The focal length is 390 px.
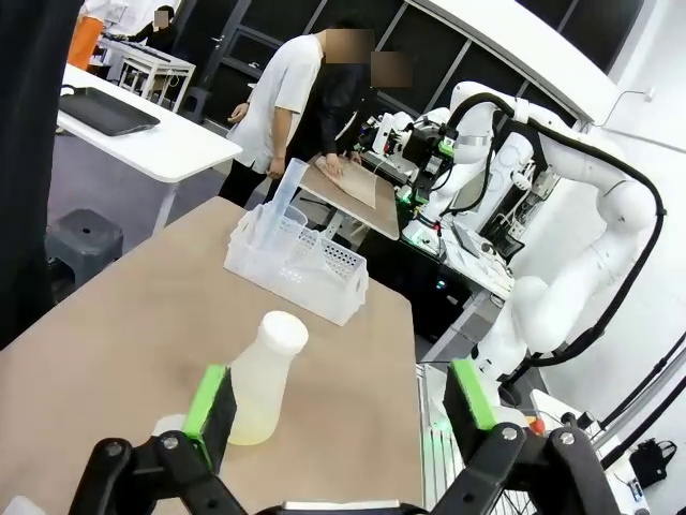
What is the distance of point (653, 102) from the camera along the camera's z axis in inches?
118.45

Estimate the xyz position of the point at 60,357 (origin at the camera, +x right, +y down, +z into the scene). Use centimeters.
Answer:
(-34.7, 11.5, 38.1)

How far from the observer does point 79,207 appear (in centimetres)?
208.3

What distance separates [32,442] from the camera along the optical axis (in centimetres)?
27.7

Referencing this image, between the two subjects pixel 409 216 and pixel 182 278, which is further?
pixel 409 216

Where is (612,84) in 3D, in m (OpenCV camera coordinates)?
(3.590, -2.379, 3.821)

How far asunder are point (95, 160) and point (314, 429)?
308.3 cm

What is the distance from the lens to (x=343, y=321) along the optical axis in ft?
2.52

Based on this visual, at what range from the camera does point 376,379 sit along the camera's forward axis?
689 mm

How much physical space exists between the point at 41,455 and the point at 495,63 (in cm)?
530.5

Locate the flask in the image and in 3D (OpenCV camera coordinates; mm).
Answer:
[265,374], at (-82, 119, 403)

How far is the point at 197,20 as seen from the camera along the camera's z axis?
4.17 m

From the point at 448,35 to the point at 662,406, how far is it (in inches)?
192.98

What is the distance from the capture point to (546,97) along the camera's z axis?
4.31 metres

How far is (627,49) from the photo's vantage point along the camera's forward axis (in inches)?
141.53

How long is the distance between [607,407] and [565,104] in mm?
3905

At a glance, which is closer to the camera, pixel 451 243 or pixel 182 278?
pixel 182 278

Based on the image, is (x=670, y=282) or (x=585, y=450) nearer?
(x=585, y=450)
